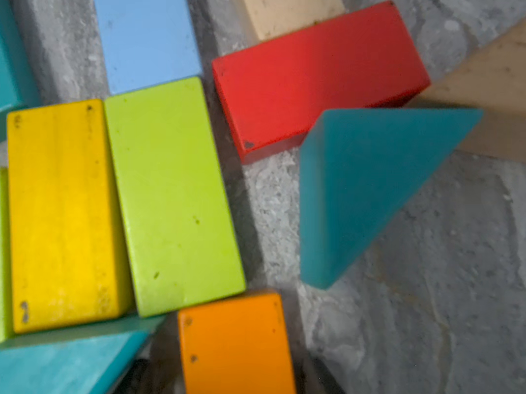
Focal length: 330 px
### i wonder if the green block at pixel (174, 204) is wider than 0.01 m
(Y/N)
Y.

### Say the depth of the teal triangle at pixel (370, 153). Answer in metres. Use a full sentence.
The teal triangle at pixel (370, 153) has a depth from the camera of 0.076 m.

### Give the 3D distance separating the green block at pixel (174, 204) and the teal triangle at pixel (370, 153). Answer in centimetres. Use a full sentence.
The real-world distance between the green block at pixel (174, 204) and the teal triangle at pixel (370, 153) is approximately 4.9 cm.

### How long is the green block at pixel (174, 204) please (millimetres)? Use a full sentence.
Along its longest axis, the green block at pixel (174, 204) measures 55 mm.

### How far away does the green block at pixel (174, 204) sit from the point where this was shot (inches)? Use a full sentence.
The range from the camera to the green block at pixel (174, 204) is 3.4 in.

